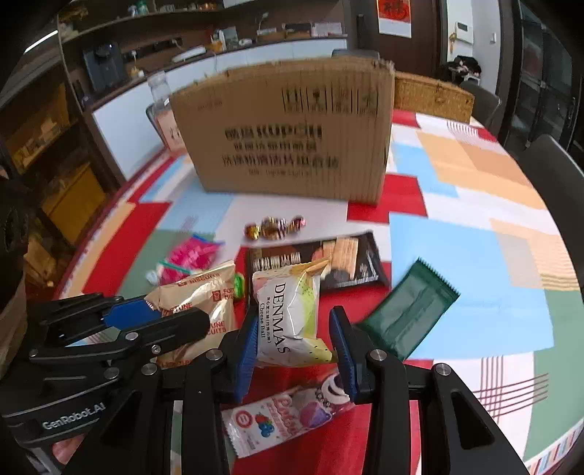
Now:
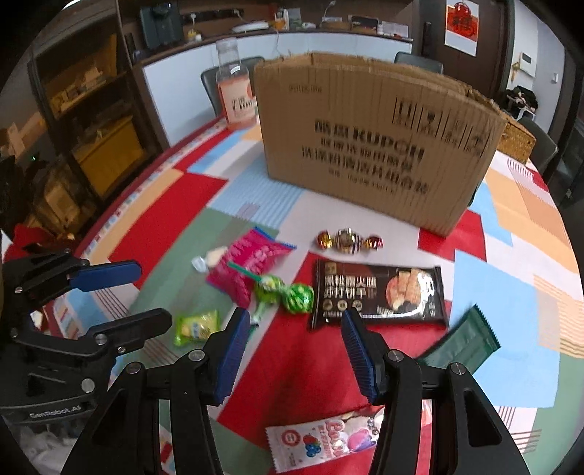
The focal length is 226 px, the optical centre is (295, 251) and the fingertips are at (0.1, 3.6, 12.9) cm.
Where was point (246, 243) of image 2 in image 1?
[183, 248]
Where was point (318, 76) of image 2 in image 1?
[216, 91]
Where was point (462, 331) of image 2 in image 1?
[406, 287]
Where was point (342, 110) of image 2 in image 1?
[243, 114]
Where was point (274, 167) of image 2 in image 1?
[206, 181]
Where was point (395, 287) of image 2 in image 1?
[321, 257]
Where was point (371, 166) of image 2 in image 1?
[281, 157]
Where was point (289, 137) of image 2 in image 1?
[209, 151]
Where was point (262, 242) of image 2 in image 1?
[195, 244]
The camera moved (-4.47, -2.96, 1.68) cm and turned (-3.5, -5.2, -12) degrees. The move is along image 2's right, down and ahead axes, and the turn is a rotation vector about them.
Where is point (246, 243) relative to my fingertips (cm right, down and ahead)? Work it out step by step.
Match in image 1: (183, 248)
Lens distortion: too large to triangulate
Depth ≈ 19.5 cm
Right of the camera = (x - centre x) × depth / focal length = (246 - 295) × 19.5 / 226 = -4.2 cm
Down from the camera = (y - centre y) × depth / focal length = (243 - 251) × 19.5 / 226 = -0.7 cm
From the fingertips = (right, down, depth) - fingertips = (-4.2, -0.7, 19.5) - (0.1, 3.6, 12.9) = (-4.3, -4.3, 6.6) cm
Between the fingers? no
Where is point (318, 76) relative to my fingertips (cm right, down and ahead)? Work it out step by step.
Match in image 1: (216, 91)
Lens distortion: too large to triangulate
Depth ≈ 14.4 cm
Right of the camera ≈ 1.9 cm
Down from the camera ≈ -14.5 cm
From the fingertips = (right, down, depth) - fingertips = (1.9, -14.5, 14.4) - (0.1, 3.6, 12.9) = (1.8, -18.1, 1.5) cm
Between the fingers? no
